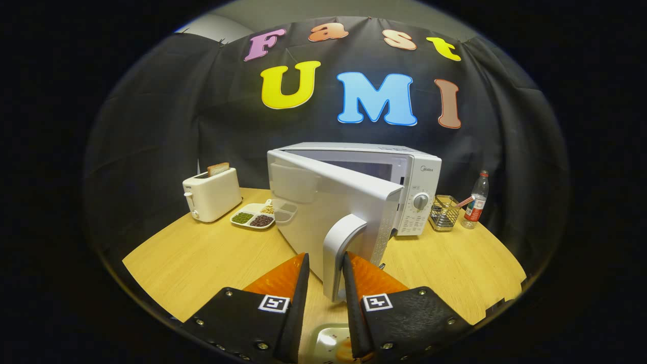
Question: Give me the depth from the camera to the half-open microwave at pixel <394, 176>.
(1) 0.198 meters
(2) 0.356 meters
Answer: (2) 0.356 meters

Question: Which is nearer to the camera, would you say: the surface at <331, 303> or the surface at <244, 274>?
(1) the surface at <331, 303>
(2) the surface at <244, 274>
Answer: (1) the surface at <331, 303>

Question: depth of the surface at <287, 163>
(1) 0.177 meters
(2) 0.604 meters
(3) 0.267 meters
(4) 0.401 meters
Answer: (3) 0.267 meters

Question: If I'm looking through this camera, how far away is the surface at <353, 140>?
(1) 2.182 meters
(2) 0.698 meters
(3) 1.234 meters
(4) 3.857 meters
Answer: (2) 0.698 meters

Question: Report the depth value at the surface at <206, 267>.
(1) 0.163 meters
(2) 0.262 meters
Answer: (2) 0.262 meters

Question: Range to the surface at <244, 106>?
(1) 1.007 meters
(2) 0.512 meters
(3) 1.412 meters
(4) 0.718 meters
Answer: (4) 0.718 meters

